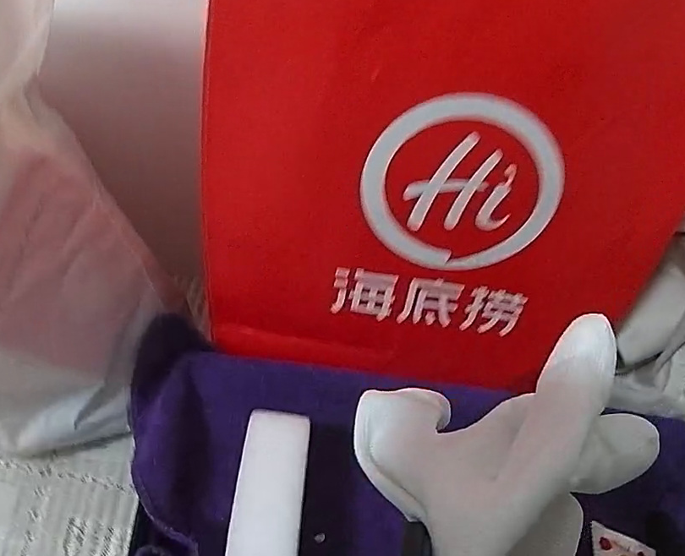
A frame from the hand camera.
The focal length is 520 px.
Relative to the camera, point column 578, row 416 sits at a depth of 109mm.
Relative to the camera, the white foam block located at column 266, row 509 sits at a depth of 198mm.
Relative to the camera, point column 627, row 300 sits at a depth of 245mm.
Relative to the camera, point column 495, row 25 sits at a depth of 172mm.
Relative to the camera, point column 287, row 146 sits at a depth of 211mm.
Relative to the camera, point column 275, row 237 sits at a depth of 239mm.
